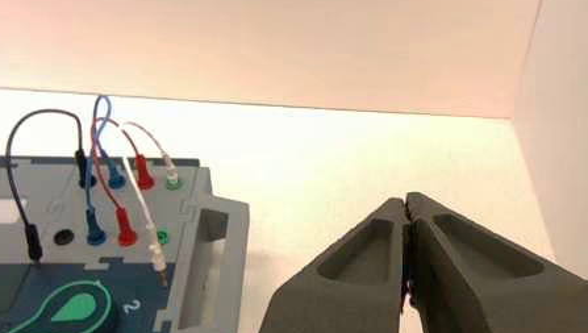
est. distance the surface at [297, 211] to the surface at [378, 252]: 18.7 inches
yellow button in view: N
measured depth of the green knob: 14.7 inches
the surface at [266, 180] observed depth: 23.8 inches
